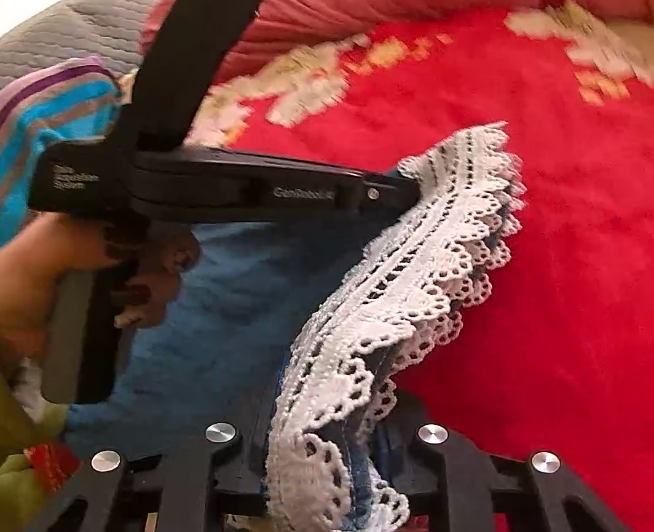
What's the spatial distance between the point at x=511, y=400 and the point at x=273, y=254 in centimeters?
Around 16.6 centimetres
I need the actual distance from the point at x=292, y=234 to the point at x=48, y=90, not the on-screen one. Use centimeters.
Around 81.5 centimetres
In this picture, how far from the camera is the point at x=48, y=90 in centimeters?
Around 61.8 centimetres
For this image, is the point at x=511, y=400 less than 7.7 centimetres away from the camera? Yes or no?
No
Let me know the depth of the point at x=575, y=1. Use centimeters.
Around 32.7 centimetres
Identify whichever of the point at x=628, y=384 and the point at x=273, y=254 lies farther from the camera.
The point at x=273, y=254
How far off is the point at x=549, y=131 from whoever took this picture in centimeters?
Around 21.0 centimetres
